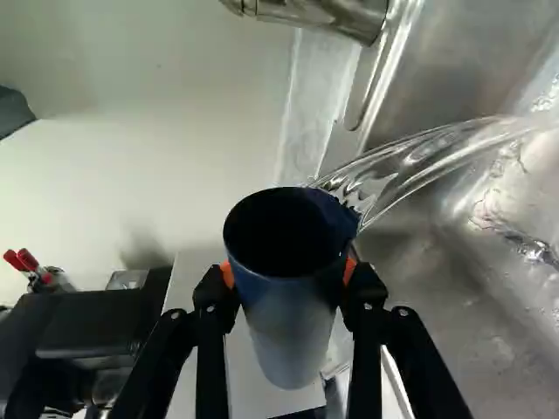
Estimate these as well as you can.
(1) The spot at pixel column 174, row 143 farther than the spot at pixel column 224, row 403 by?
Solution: about 33.2 centimeters
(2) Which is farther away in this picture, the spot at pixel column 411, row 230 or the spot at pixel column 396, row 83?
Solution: the spot at pixel column 411, row 230
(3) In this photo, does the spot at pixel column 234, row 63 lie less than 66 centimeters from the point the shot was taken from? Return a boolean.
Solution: true
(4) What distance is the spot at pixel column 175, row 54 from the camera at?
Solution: about 32.2 centimeters
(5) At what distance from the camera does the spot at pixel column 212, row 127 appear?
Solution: about 40.3 centimeters
